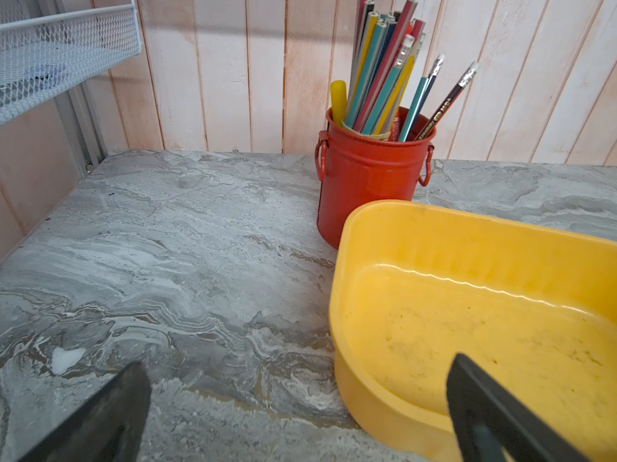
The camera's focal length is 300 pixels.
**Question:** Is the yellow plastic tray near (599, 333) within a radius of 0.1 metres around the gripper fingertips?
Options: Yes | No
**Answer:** No

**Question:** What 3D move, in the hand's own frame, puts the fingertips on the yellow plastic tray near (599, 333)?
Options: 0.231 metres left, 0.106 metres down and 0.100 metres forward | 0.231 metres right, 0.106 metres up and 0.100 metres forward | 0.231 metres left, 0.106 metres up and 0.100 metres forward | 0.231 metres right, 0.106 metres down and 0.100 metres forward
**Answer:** 0.231 metres right, 0.106 metres down and 0.100 metres forward

